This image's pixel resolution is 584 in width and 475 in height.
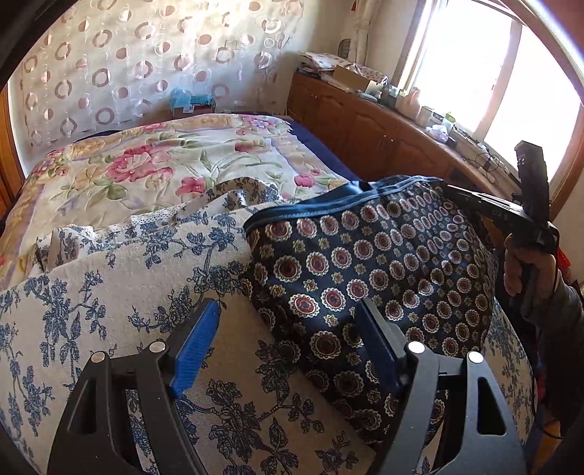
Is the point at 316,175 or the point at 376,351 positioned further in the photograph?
the point at 316,175

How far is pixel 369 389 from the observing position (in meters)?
0.10

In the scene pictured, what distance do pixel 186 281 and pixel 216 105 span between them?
175.9 centimetres

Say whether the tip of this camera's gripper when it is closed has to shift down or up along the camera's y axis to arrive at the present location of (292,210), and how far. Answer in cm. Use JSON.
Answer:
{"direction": "up", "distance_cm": 5.7}

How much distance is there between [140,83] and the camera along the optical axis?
101.8cm

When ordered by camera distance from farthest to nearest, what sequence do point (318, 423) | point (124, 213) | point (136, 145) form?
1. point (136, 145)
2. point (124, 213)
3. point (318, 423)

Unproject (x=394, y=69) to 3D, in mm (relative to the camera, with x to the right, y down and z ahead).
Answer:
(844, -1372, 1213)

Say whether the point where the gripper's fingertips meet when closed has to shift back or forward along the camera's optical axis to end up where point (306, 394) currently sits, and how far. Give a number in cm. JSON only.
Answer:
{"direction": "back", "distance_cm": 2.1}

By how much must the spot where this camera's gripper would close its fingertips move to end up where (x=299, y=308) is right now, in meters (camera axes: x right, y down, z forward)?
(0.007, -0.001, -0.012)

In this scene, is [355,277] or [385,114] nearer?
[355,277]

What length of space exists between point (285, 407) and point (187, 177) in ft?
2.11

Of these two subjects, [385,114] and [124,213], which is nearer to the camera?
[124,213]

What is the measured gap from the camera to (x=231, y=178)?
63.4cm

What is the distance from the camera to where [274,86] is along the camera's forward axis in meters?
1.56

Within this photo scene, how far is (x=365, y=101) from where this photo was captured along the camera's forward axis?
117.2 cm

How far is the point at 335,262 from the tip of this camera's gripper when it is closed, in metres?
0.04

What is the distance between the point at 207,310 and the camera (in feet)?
0.32

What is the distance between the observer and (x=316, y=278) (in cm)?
13.0

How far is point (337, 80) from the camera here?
51.20 inches

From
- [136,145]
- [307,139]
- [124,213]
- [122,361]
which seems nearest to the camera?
[122,361]

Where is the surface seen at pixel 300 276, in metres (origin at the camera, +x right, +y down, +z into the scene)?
(0.008, 0.018, 0.129)

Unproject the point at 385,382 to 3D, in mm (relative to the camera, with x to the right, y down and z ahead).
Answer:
(37, 51, 67)

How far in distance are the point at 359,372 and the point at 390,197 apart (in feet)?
0.48

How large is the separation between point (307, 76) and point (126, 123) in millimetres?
1483

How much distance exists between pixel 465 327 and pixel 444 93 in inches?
69.47

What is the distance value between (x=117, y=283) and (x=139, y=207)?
1.536 feet

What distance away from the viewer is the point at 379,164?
1.25 m
